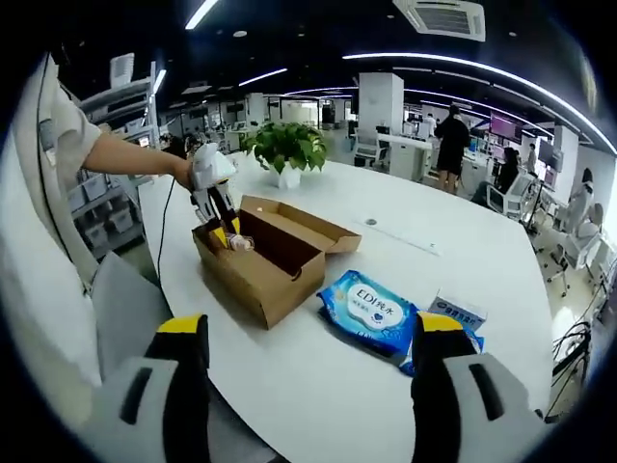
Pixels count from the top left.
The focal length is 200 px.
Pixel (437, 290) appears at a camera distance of 14.8 in.
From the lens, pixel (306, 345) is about 11.7 in away.
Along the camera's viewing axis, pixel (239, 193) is 34.7 in out.
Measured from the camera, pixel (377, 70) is 163.2 in away.
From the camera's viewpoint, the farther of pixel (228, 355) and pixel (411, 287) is pixel (411, 287).
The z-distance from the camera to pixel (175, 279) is 16.3 in.
